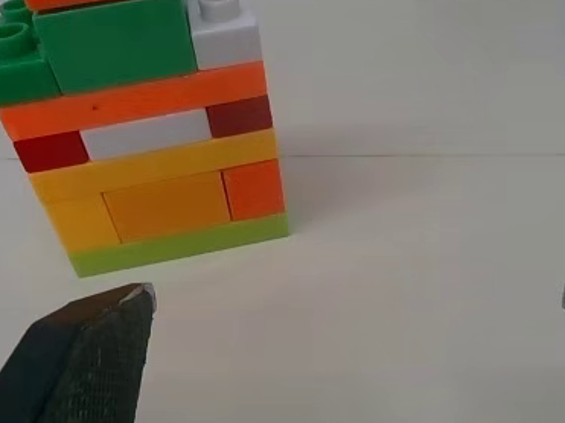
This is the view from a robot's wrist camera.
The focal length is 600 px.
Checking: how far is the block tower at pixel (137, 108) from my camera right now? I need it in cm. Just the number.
16.6
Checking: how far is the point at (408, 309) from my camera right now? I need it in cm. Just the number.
16.6
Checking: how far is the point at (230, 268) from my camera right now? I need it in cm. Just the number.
19.2
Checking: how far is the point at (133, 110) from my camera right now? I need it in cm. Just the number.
16.6
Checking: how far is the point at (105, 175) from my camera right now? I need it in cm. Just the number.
17.5
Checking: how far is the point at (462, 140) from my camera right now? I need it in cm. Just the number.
22.2
